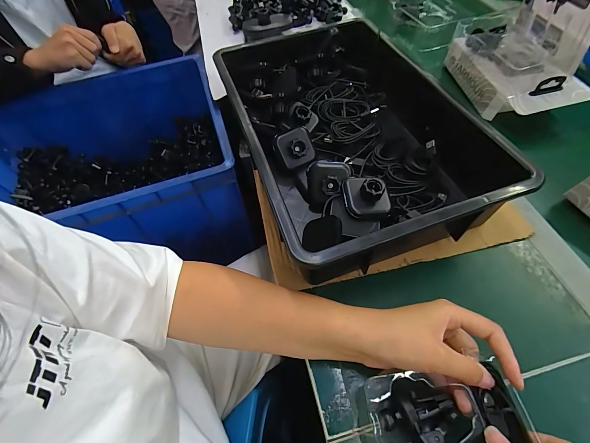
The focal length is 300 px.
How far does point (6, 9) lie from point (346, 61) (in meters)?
0.778

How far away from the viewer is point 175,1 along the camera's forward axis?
3.475 ft

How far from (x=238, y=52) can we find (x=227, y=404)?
0.565 m

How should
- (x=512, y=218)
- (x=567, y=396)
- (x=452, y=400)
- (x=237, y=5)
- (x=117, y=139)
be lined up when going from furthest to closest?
(x=117, y=139)
(x=237, y=5)
(x=512, y=218)
(x=567, y=396)
(x=452, y=400)

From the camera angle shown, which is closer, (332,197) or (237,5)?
(332,197)

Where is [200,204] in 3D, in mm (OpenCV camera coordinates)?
(-193, -35, 602)

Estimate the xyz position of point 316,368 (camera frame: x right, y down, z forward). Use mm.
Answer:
(22, 146, 294)

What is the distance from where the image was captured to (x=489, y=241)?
0.364 metres

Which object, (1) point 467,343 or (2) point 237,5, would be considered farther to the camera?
(2) point 237,5

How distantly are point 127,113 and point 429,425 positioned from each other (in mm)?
901

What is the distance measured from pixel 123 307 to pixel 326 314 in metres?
0.184

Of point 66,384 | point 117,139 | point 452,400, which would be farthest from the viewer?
point 117,139

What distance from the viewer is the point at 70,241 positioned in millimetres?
242

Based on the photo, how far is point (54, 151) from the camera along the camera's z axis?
2.520 ft

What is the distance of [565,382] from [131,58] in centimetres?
94.6

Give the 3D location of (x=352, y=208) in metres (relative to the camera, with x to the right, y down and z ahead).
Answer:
(0.069, -0.015, 0.354)

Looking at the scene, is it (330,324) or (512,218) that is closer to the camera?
(330,324)

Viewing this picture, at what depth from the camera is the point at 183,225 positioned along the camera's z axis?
2.118 ft

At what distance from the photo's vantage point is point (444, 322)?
249 mm

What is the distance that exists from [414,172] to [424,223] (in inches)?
5.27

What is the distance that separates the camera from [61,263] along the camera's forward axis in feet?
0.732

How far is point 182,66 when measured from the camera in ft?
2.364

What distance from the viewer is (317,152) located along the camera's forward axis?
0.453 metres
